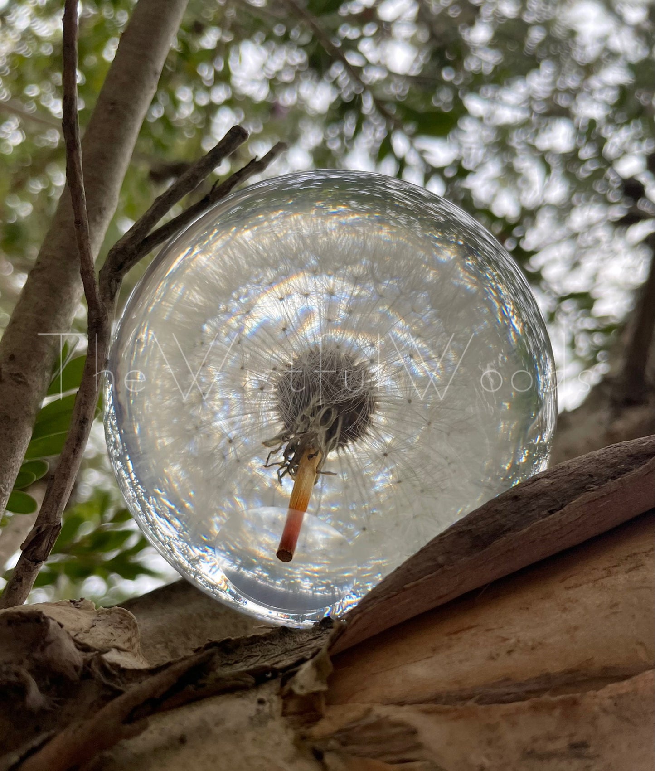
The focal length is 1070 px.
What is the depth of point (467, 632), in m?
0.149
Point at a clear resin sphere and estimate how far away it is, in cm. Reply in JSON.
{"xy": [323, 387], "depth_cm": 17.6}
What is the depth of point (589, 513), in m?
0.153
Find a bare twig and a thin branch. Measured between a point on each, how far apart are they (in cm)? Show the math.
Bare twig: pixel (171, 200), depth ≈ 18.4 cm
Thin branch: pixel (202, 205), depth ≈ 19.1 cm
Difference in the image plane ≈ 0.5 cm
Depth difference = 19.1 - 18.4 = 0.7 cm
Total distance = √(difference in the image plane² + depth difference²) = √(0.5² + 0.7²) = 0.9 cm
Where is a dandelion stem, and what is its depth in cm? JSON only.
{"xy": [298, 503], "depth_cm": 17.3}
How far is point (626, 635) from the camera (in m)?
0.146
